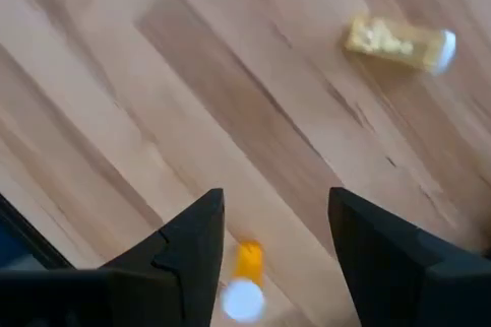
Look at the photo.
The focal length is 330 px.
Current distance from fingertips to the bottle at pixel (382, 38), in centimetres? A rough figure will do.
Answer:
Close to 17 centimetres.
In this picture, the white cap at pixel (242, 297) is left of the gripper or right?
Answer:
Left, as far as I can tell.
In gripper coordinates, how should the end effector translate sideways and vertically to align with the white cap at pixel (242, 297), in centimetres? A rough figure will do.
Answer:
Move the gripper 2 centimetres left and 11 centimetres down.
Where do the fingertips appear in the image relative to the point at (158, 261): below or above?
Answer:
In the image, the fingertips are above the point at (158, 261).
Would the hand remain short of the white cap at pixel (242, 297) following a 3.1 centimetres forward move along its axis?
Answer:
yes
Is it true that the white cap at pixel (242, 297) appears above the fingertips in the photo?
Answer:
No.
